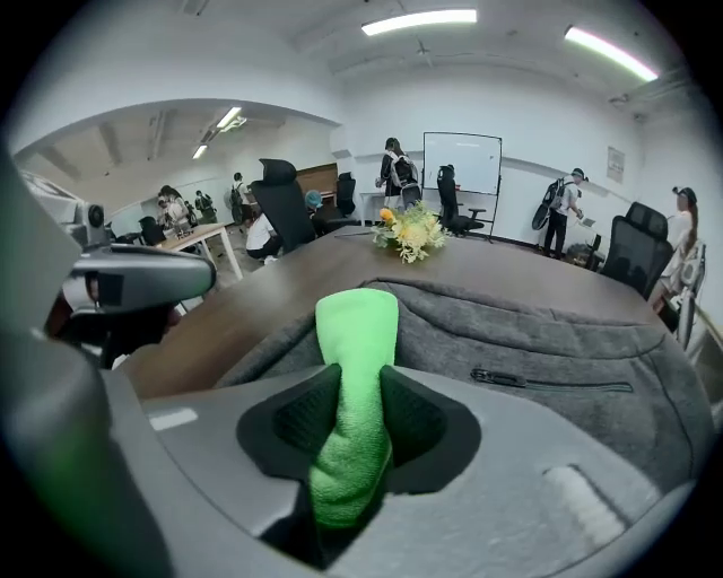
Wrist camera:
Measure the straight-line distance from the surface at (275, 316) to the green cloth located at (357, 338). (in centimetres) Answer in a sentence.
The distance from the surface at (275, 316) to the green cloth located at (357, 338) is 18.4 centimetres.
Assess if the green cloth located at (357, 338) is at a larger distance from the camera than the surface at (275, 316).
Nope.
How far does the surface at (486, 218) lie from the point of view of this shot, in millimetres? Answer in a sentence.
The surface at (486, 218) has a depth from the camera of 2424 millimetres.
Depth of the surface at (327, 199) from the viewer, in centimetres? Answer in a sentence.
The estimated depth of the surface at (327, 199) from the camera is 366.9 centimetres.
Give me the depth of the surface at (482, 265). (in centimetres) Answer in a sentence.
The camera sees the surface at (482, 265) at a depth of 33.9 centimetres.
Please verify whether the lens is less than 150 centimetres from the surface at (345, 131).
Nope.
